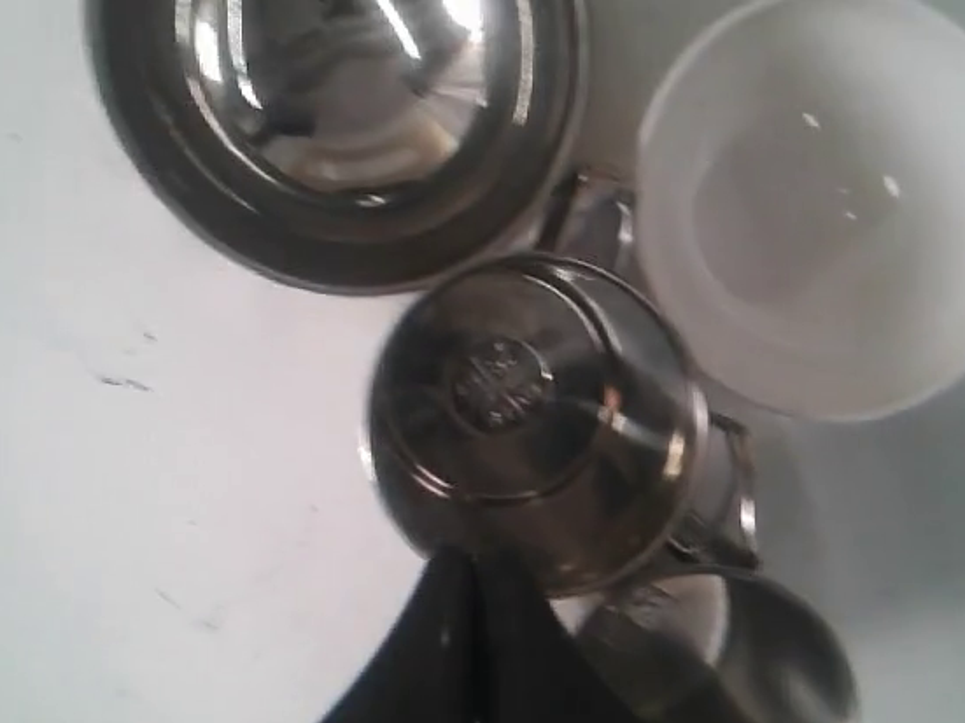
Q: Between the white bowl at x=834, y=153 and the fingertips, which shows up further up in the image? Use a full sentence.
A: In the image, the white bowl at x=834, y=153 appears further up.
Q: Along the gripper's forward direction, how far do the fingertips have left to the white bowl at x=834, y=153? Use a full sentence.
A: Counting only the direction the gripper points, the white bowl at x=834, y=153 is ahead of the jaw tips by 0.193 m.
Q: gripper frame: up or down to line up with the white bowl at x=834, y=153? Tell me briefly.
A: You'd move up.
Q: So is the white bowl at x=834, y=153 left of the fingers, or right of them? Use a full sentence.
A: To line up with the white bowl at x=834, y=153, the gripper must shift right.
